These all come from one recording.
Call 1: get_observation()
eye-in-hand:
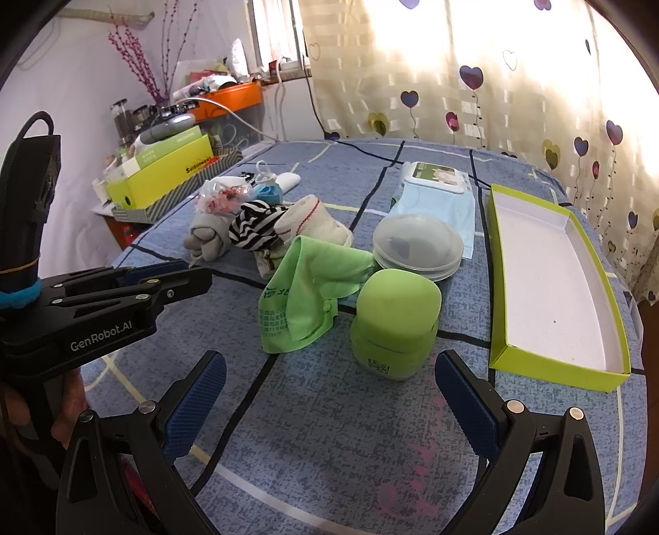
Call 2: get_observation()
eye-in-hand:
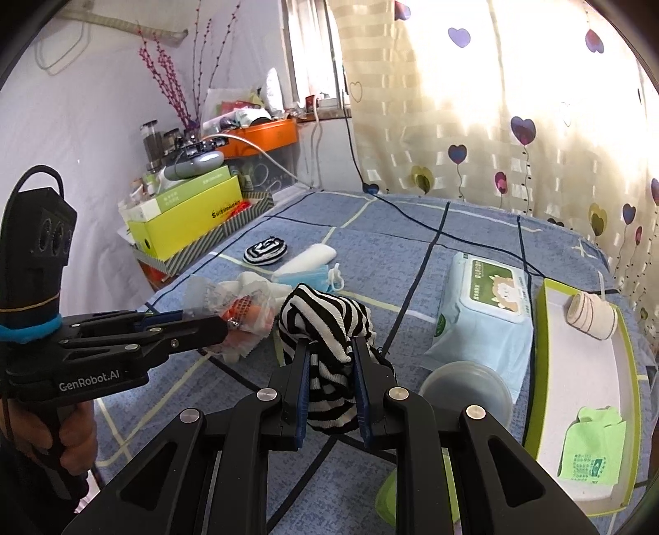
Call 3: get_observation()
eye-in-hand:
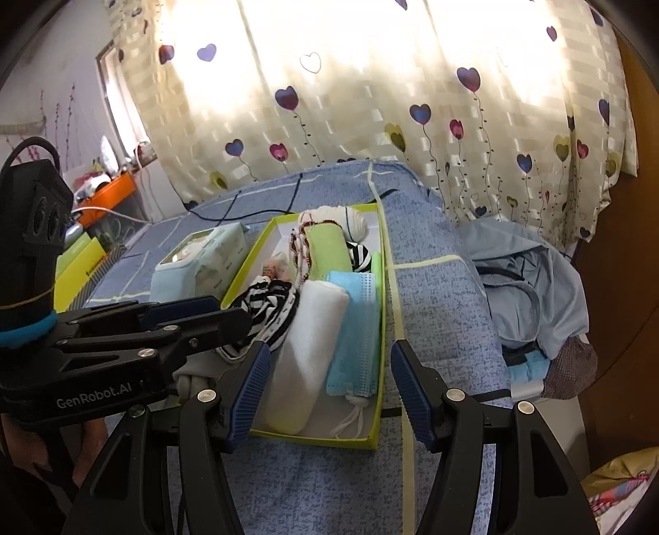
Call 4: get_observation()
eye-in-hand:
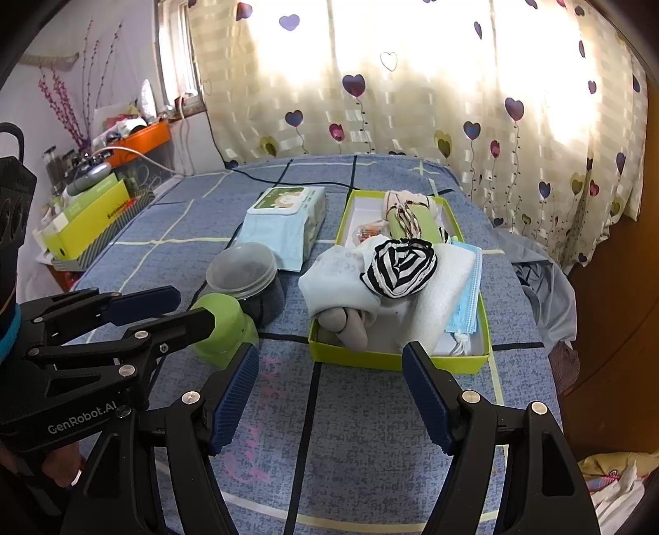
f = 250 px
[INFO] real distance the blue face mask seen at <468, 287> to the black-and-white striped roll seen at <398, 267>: 7.1 centimeters
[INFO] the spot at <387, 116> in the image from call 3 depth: 47.4 centimeters
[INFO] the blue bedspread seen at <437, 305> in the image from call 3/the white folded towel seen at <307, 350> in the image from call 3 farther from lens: the blue bedspread
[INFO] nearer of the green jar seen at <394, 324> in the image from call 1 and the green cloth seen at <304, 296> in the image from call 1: the green jar
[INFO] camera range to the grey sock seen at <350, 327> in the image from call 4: 18.1 centimeters
